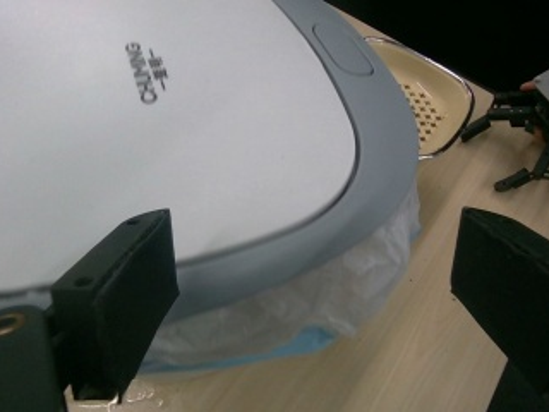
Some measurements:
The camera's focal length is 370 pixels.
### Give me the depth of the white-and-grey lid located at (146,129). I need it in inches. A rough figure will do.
Around 5 inches.

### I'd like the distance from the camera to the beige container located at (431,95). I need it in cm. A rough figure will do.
Around 40 centimetres.

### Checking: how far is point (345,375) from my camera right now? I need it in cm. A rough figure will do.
Around 34 centimetres.

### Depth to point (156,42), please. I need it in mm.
Around 164 millimetres.

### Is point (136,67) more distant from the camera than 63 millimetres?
Yep.

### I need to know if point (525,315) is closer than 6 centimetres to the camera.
Nope.

